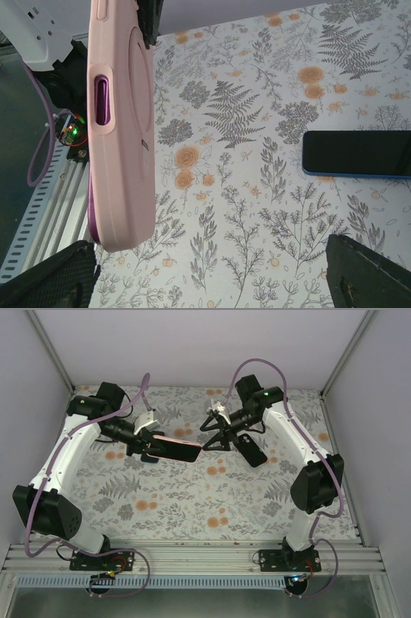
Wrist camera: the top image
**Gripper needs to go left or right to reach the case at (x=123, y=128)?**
left

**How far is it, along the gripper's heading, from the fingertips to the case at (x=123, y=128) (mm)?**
approx. 20 mm

